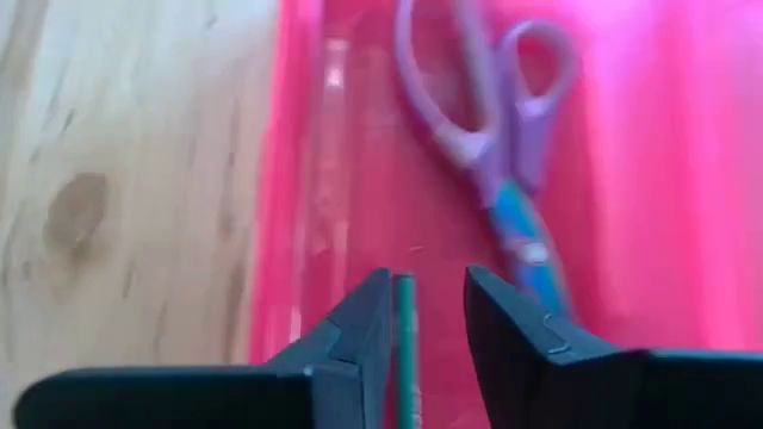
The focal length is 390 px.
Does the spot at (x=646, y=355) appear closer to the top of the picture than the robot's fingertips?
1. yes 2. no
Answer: 2. no
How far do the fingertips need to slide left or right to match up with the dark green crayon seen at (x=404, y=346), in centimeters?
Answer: left by 0.5 cm
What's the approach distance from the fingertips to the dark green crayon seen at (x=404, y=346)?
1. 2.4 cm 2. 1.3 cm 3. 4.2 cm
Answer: 2. 1.3 cm
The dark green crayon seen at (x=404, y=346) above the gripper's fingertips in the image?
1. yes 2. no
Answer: 2. no
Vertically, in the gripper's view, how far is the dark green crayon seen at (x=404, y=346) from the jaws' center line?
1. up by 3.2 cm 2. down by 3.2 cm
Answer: 2. down by 3.2 cm
